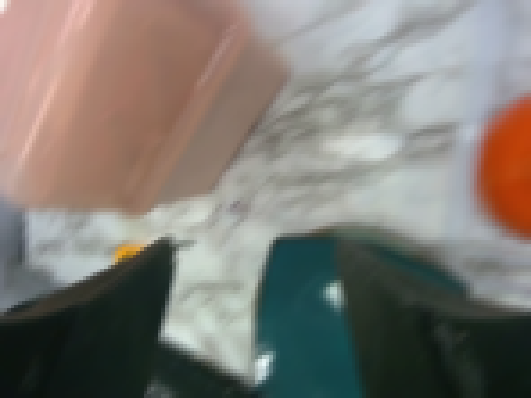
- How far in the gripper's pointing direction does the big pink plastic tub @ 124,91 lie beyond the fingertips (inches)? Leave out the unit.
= 4.5
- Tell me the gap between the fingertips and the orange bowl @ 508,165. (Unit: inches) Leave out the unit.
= 6.6
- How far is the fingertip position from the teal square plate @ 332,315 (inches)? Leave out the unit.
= 7.3
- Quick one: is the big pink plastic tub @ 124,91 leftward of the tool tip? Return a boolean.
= True
